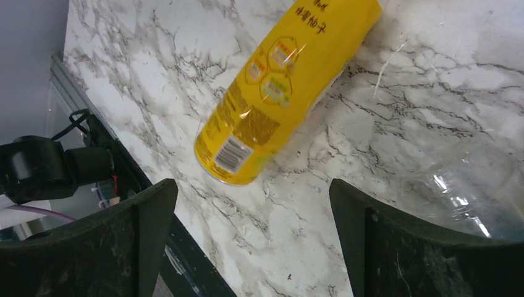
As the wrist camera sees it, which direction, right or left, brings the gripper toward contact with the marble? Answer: Right.
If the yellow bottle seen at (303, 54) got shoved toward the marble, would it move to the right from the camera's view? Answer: Yes.
